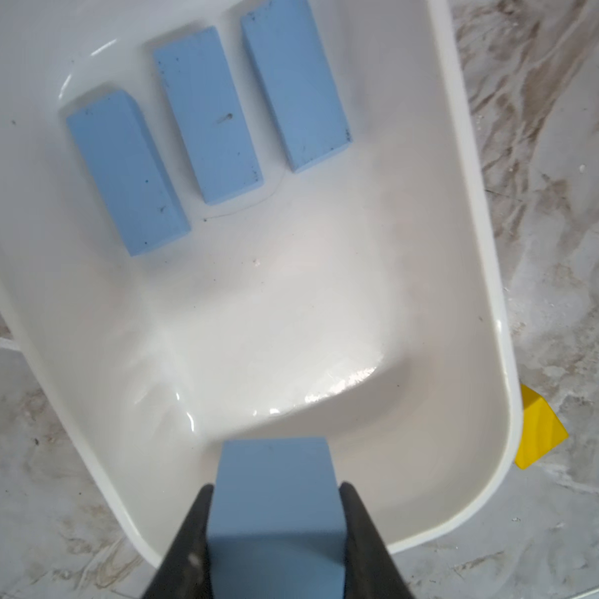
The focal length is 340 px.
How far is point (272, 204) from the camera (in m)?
0.17
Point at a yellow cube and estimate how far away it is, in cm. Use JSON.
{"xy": [545, 433], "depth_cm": 17.4}
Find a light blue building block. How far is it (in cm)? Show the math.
Position in the image: (282, 42)
Edge pixels: (264, 92), (329, 69)
Size in pixels = √((329 - 264)² + (92 - 69)²) = 69 px
True size ≈ 2.9 cm
Depth = focal length × true size / size in pixels = 340 × 2.9 / 69 = 14.3 cm
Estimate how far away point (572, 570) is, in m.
0.23
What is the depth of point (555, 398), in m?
0.20
